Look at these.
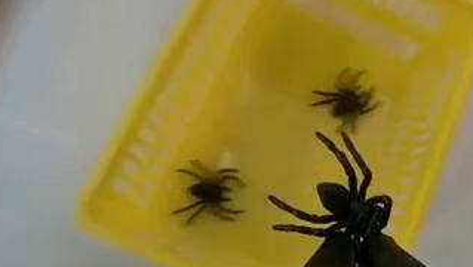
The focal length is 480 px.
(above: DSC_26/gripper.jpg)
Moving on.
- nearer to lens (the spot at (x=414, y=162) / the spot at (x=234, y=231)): the spot at (x=414, y=162)
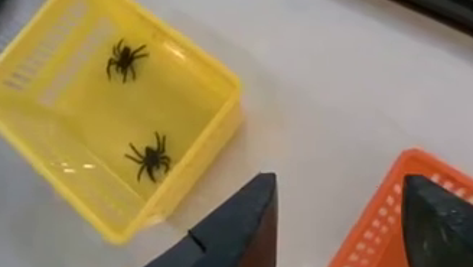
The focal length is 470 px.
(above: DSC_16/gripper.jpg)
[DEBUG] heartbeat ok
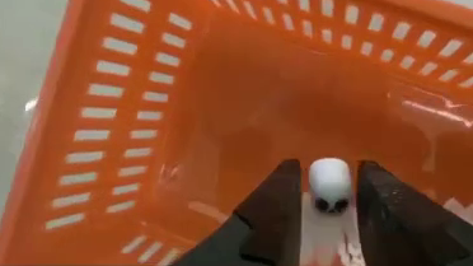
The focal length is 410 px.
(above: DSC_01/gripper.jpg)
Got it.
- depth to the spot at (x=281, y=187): 3.5 in
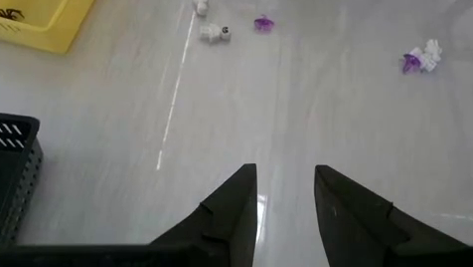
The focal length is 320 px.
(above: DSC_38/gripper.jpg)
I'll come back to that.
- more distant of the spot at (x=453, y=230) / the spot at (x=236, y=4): the spot at (x=236, y=4)
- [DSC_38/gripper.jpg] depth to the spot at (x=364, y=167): 12.9 in
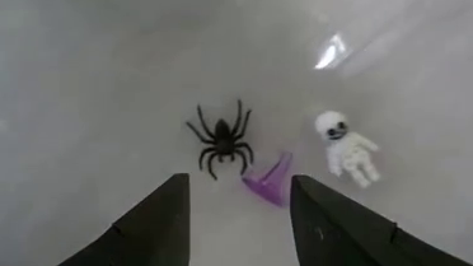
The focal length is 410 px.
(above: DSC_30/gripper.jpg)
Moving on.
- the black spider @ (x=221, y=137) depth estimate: 7.0 in
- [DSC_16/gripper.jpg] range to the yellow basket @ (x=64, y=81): 14.1 in
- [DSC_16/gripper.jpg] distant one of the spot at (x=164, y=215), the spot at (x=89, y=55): the spot at (x=89, y=55)
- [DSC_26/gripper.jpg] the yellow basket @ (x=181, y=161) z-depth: 8.9 in
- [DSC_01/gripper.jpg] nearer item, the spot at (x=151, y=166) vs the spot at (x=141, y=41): the spot at (x=141, y=41)
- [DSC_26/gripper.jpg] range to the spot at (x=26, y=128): 9.2 in
